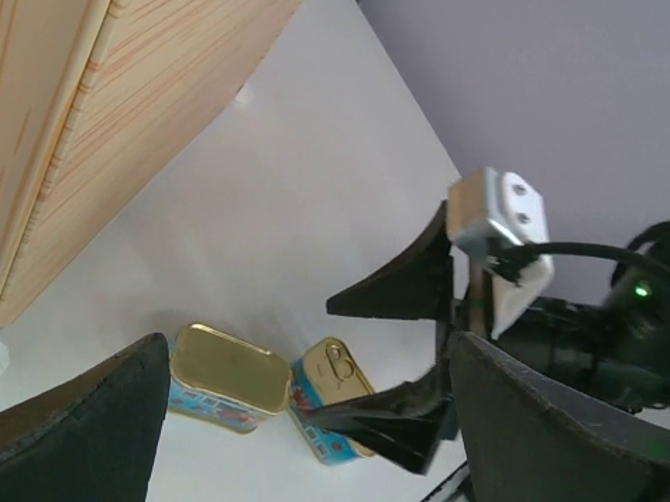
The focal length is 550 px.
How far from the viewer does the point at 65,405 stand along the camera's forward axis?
3.61 inches

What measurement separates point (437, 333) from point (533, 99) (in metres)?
0.586

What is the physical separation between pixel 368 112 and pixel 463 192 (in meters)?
0.544

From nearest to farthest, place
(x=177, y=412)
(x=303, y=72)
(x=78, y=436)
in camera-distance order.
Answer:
(x=78, y=436) < (x=177, y=412) < (x=303, y=72)

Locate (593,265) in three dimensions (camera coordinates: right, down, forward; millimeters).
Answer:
(382, 23, 824)

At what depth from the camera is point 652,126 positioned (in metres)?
0.746

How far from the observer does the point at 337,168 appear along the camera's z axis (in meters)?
0.680

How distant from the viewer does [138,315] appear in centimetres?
42.1

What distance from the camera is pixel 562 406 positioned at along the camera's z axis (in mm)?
92

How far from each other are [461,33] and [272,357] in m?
0.689

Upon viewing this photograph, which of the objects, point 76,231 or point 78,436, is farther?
point 76,231

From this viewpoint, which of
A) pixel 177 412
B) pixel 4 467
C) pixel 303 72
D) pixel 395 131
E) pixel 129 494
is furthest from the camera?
pixel 395 131

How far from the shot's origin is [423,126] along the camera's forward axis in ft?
2.880

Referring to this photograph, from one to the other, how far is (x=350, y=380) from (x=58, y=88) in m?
0.342

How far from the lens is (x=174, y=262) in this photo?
465 millimetres

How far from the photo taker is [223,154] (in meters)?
0.567

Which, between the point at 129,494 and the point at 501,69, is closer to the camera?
the point at 129,494

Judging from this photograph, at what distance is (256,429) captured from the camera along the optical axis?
1.428ft

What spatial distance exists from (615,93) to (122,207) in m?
0.669

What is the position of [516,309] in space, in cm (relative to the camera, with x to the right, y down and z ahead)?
(8.9, 2.9, 27.1)

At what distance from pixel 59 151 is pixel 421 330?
1.601 ft

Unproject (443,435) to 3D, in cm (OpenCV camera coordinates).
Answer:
(6.0, 10.2, 30.1)

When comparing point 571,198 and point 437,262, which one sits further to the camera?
point 571,198
